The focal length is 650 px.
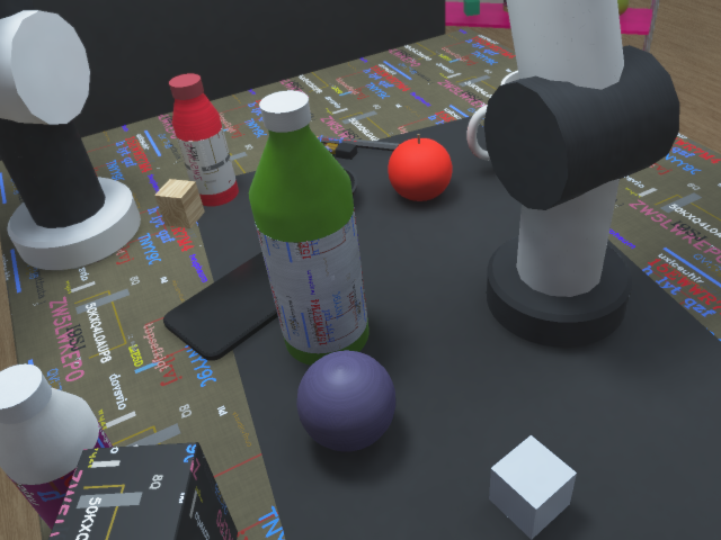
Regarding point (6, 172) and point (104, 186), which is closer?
point (104, 186)

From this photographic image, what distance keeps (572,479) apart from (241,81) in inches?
31.30

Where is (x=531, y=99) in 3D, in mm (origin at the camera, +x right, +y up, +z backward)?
(105, 105, -393)

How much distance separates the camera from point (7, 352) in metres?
1.686

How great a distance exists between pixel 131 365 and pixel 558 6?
1.343 feet

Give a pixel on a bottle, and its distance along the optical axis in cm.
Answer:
(202,142), 64.6 cm

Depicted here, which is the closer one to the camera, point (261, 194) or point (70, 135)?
point (261, 194)

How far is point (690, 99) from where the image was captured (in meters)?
2.373

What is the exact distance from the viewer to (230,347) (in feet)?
1.722

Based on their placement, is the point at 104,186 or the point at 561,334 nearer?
the point at 561,334

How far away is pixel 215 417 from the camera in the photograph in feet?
1.572

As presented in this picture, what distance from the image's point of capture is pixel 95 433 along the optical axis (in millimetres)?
378

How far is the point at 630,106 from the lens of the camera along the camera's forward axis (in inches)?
15.58

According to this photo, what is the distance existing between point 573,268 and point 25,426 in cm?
36.5

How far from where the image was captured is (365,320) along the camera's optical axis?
51.1cm

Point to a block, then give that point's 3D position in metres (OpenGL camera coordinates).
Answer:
(531, 486), at (0.099, -0.126, -0.373)

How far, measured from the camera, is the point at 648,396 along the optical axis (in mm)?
455

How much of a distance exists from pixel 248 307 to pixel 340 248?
0.480 ft

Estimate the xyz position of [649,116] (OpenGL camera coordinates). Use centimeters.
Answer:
(18.1, 9.7, -40.0)

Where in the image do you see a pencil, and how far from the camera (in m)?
(359, 143), 0.755 m
